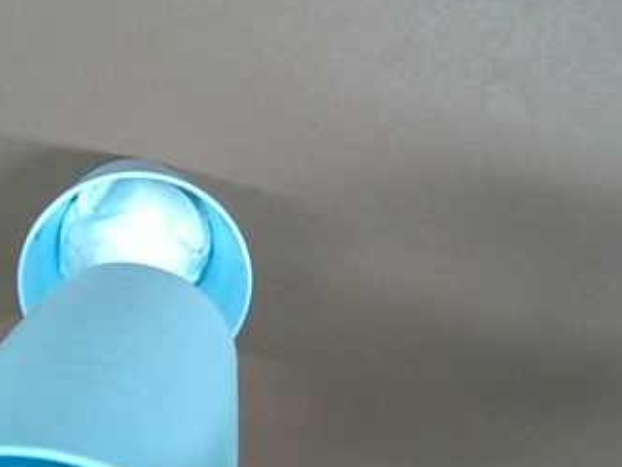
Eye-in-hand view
Q1. Locate a light-blue cup with one point. If something is missing from the image, reply "can't see it".
A1. x=72, y=445

Q2. Compute the depth of point x=621, y=165 in camera coordinates. Reply in plain English.
A2. It's roughly 35.9 cm from the lens.

Q3. how far apart point x=84, y=297 and point x=581, y=142
Reply in plain English.
A3. About 25.3 cm, straight-line.

